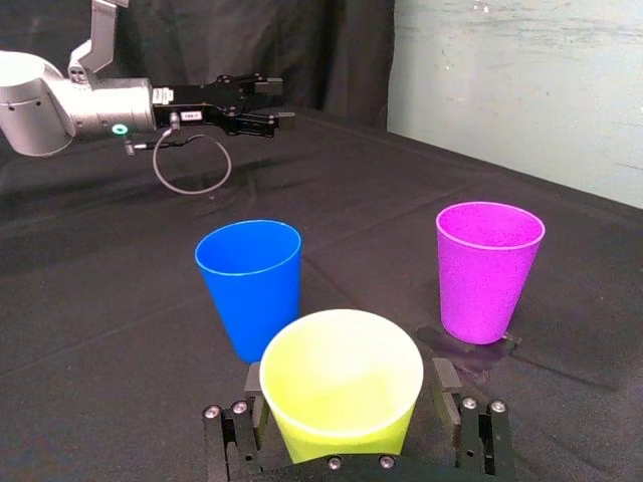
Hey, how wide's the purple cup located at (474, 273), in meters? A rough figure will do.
Somewhere near 0.05 m.
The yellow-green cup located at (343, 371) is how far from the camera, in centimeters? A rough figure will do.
The yellow-green cup located at (343, 371) sits about 19 cm away.
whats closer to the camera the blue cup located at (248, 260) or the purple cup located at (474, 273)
The purple cup, by the look of it.
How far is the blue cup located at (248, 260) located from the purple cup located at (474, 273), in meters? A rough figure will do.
I'd say 0.15 m.
